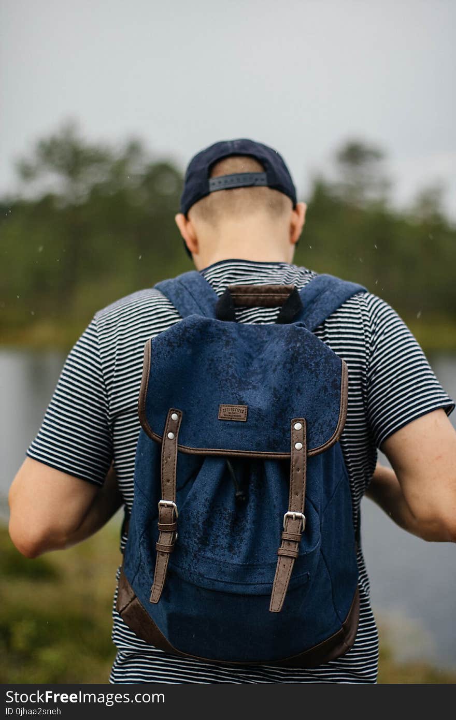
(1) How much more remote from the camera is the navy baseball cap at pixel column 238, row 180 than the blue canvas backpack at pixel column 243, row 481 (m)?
Solution: 0.24
(2) Judging by depth only, is the surface at column 298, row 579 nearer to the viewer than the surface at column 264, row 176? Write 1 for yes and 0 for no.
Solution: 1
(3) How far does the camera sit from the surface at column 141, row 495 (m)?
Solution: 1.16
(4) depth from camera for the striped t-shirt
(Unit: m)
Solution: 1.27
(5) need distance the blue canvas backpack at pixel column 243, row 481 to the navy baseball cap at pixel column 238, row 180
(Unit: m)
Solution: 0.50
(6) Range to the surface at column 409, row 418 (m)?
Solution: 1.20
